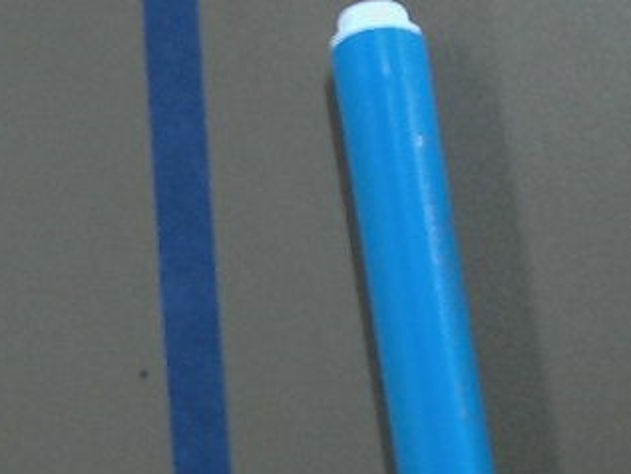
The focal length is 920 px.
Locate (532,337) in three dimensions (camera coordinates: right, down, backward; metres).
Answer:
(0.036, 0.017, -0.150)

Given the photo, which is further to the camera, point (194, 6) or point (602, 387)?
point (194, 6)

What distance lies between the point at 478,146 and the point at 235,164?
42 mm

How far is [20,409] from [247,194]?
0.055 meters

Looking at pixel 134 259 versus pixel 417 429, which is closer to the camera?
pixel 417 429

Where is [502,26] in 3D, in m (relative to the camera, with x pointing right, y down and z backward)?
(0.032, -0.036, -0.157)

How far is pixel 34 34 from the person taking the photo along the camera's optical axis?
173 millimetres

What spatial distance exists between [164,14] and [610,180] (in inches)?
3.28

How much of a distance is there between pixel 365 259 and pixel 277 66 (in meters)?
0.039

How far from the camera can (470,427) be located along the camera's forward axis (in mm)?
139

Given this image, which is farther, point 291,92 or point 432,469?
point 291,92

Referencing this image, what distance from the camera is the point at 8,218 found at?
0.170 metres

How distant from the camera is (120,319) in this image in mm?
164

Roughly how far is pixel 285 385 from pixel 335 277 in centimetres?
2.0

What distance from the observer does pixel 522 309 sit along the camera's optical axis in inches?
5.94

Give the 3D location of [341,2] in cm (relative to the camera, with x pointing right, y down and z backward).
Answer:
(0.5, -4.1, -16.3)

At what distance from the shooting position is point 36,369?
166 millimetres

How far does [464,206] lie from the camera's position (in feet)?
0.507

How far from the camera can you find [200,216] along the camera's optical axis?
0.536 feet

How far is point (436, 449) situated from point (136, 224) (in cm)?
6.6

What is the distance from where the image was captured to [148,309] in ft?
0.537
